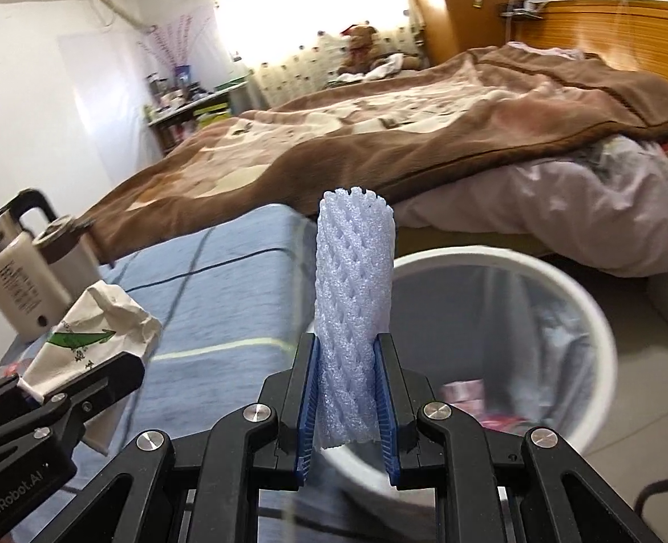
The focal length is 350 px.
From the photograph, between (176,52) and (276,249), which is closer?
(276,249)

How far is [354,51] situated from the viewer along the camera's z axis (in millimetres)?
2214

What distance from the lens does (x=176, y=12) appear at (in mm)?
2039

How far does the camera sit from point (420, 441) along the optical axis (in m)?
0.072

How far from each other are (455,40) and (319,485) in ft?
6.918

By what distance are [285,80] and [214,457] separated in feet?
9.208

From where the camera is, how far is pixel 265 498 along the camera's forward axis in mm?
187

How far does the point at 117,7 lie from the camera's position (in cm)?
169.7

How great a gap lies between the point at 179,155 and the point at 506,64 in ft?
4.643

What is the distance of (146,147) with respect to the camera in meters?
2.165

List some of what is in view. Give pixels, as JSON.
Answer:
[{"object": "kettle", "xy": [17, 268]}, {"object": "white foam net", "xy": [353, 297]}]

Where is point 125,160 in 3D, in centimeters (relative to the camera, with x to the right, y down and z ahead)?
(-137.5, -71.4, 193.0)

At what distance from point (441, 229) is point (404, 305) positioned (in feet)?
1.079

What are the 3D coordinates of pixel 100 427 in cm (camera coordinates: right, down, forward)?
(-11.5, 7.7, 13.2)

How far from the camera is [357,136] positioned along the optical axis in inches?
27.89

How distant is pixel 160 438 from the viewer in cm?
6.7

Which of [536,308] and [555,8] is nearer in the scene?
[536,308]

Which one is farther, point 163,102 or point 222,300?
point 163,102
